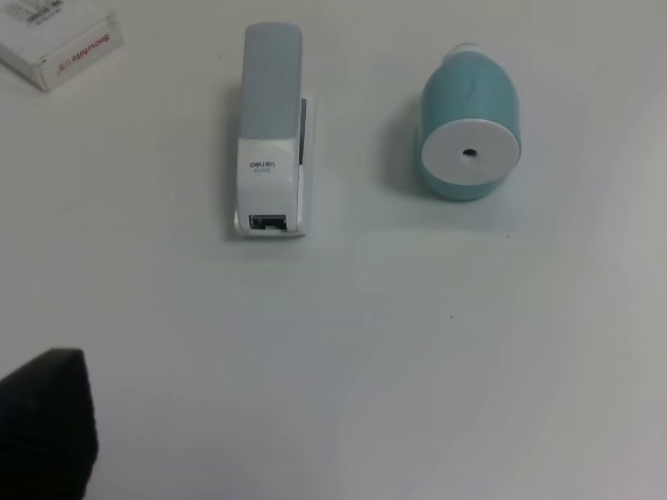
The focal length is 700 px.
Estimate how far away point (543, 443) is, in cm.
37.7
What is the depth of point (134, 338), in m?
0.417
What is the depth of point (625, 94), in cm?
53.0
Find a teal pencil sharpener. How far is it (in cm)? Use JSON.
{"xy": [468, 134], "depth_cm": 41.2}
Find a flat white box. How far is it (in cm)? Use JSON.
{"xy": [52, 44], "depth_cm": 51.8}
